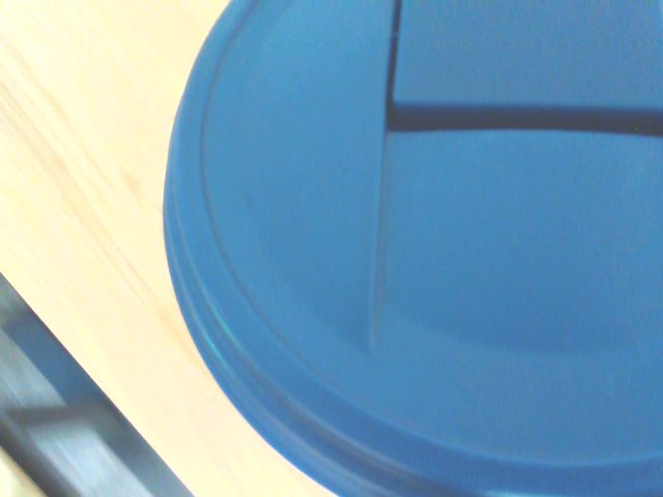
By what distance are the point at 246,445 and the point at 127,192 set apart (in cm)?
17.8

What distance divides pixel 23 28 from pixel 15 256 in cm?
15.5

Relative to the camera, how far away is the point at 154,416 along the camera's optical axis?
0.39m

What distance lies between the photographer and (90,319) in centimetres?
39.6

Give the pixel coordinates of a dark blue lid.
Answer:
(435, 249)

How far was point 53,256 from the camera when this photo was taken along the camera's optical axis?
402 millimetres

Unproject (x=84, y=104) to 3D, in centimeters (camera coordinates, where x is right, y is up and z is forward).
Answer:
(-16.3, 9.1, 41.6)

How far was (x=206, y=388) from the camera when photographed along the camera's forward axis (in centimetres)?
39.1

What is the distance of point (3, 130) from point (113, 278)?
0.12 m

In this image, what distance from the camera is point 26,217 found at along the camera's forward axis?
406 mm

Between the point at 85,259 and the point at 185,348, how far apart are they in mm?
86

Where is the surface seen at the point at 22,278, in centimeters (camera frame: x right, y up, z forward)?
(-19.6, -2.2, 40.0)

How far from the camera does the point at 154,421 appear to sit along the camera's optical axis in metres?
0.39

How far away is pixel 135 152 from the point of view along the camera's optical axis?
0.41m

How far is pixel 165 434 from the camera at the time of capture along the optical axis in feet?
1.27
